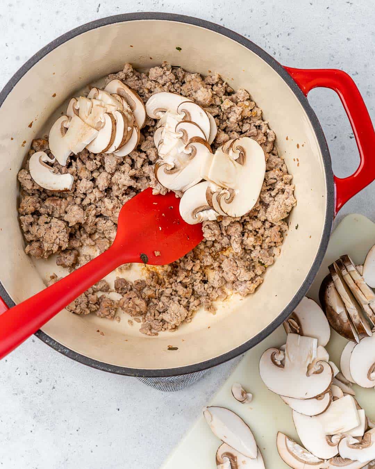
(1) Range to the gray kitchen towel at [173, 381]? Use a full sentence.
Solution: The gray kitchen towel at [173, 381] lies at roughly 57.4 cm from the camera.
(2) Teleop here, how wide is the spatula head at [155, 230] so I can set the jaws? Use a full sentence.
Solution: The spatula head at [155, 230] has a width of 6.6 cm.
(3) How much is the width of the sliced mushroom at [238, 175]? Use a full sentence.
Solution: The width across the sliced mushroom at [238, 175] works out to 4.5 cm.
